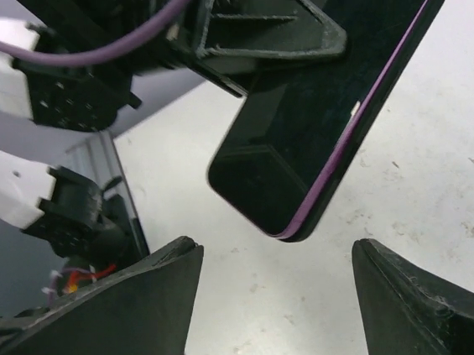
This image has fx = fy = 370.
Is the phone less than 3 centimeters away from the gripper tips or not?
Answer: no
